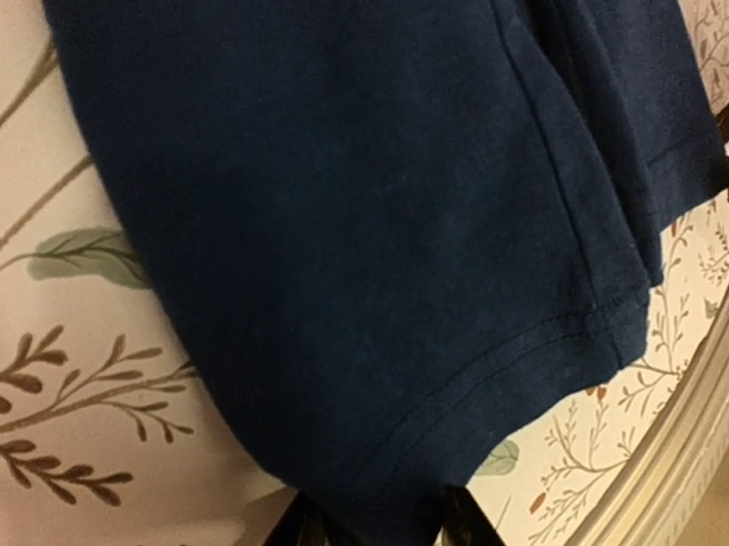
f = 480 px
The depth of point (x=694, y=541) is 26.3cm.
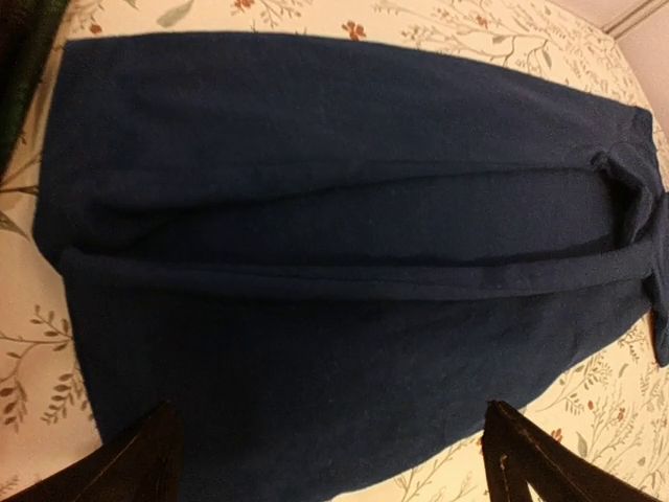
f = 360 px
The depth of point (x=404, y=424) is 14.1cm.
